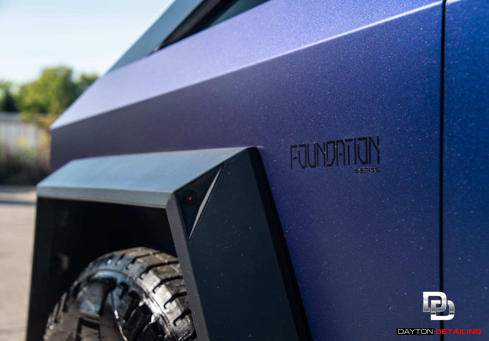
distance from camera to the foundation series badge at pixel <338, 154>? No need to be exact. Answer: 112 cm
